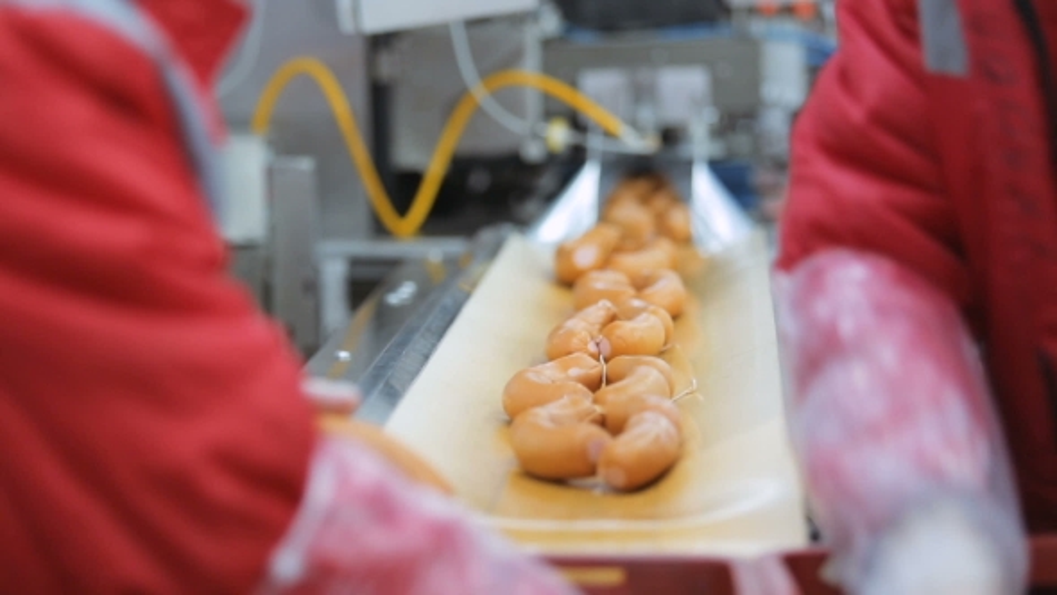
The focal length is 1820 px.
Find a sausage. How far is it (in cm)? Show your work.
Location: (559, 439)
Edges: (513, 447), (608, 432)
Apparent size = sqrt((608 - 513)^2 + (447 - 432)^2) = 96 px
Actual size: about 8.8 cm
Distance = focal length * actual size / apparent size = 1820 * 8.8 / 96 = 166.8 cm
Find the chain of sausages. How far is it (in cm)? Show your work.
Location: (608, 348)
Edges: (579, 477), (651, 176)
Apparent size = sqrt((651 - 579)^2 + (477 - 176)^2) = 309 px
Actual size: about 31.7 cm
Distance = focal length * actual size / apparent size = 1820 * 31.7 / 309 = 186.7 cm
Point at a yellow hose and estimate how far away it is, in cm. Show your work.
Location: (441, 147)
Edges: (255, 133), (627, 129)
Apparent size = sqrt((627 - 255)^2 + (133 - 129)^2) = 372 px
Actual size: about 58.7 cm
Distance = focal length * actual size / apparent size = 1820 * 58.7 / 372 = 287.2 cm
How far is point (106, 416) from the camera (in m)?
1.126
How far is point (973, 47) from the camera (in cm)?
131.1
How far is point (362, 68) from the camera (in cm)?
281.8
